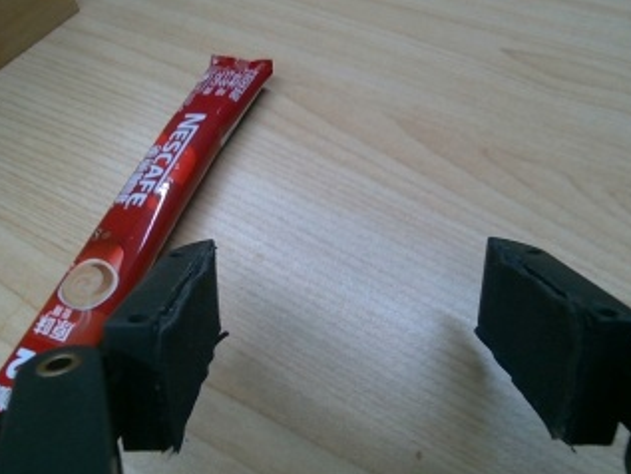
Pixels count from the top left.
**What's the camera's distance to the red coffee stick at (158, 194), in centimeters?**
12.4

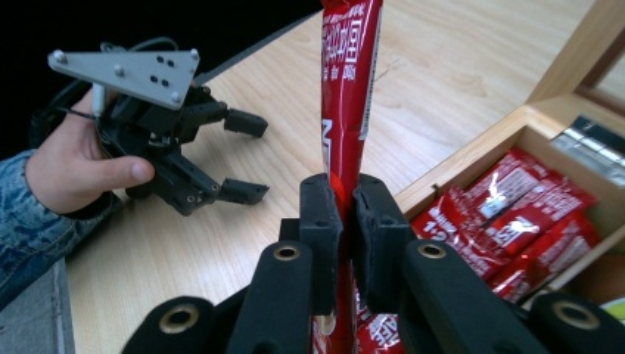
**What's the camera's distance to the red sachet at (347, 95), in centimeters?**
8.5

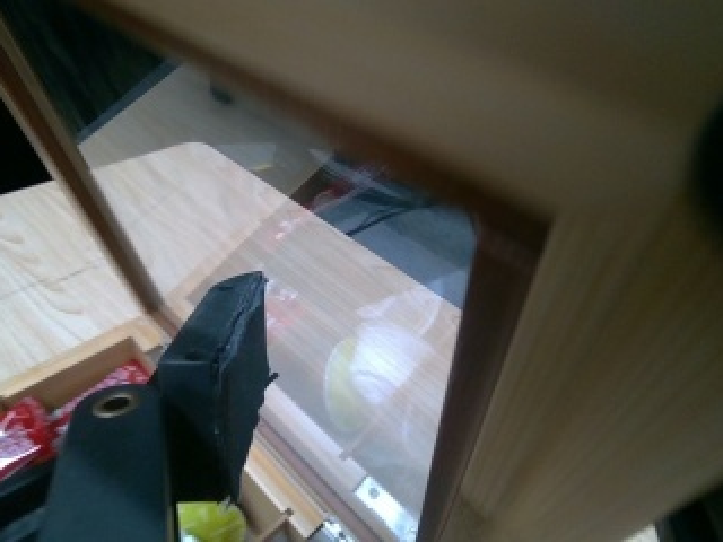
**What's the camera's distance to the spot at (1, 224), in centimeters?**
44.4

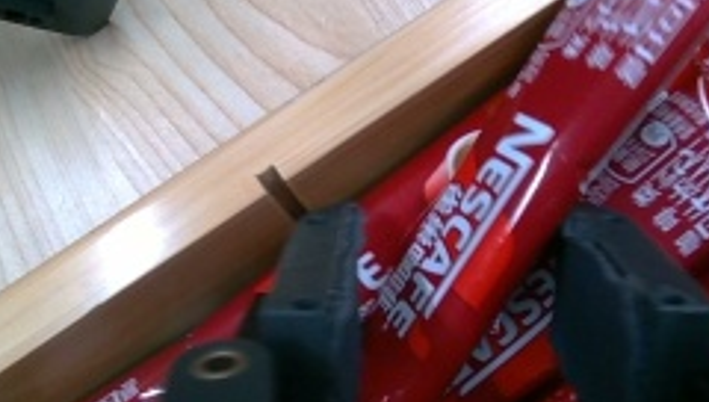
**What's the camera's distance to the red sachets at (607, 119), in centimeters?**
8.1

